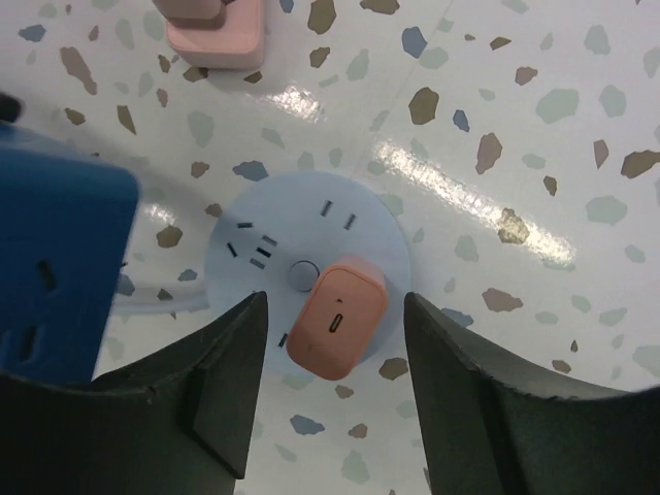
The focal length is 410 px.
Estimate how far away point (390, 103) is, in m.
0.21
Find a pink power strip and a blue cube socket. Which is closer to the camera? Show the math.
Pink power strip: at (232, 45), depth ≈ 18.7 cm
Blue cube socket: at (67, 203), depth ≈ 7.7 cm
Compare the depths: 7.7 < 18.7
Closer to the camera: blue cube socket
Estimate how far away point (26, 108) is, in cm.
23.1
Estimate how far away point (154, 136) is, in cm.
22.5
